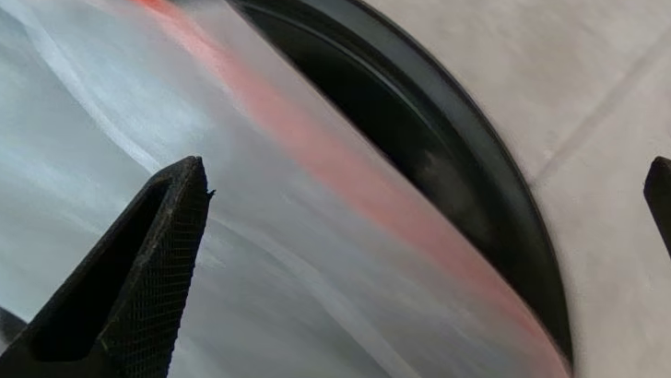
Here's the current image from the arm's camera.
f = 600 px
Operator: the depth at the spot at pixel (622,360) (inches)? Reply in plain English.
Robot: The spot at pixel (622,360) sits 15.5 in from the camera.
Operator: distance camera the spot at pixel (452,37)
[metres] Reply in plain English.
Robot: The spot at pixel (452,37) lies at roughly 0.406 m from the camera.
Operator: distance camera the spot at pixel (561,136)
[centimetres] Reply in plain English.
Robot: The camera sees the spot at pixel (561,136) at a depth of 39.4 cm.
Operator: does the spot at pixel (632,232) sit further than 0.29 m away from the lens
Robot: Yes.
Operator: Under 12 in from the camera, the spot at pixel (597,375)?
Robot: No.
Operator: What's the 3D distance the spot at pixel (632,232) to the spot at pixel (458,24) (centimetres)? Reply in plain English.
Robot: As the crow flies, the spot at pixel (632,232) to the spot at pixel (458,24) is 18.7 cm.
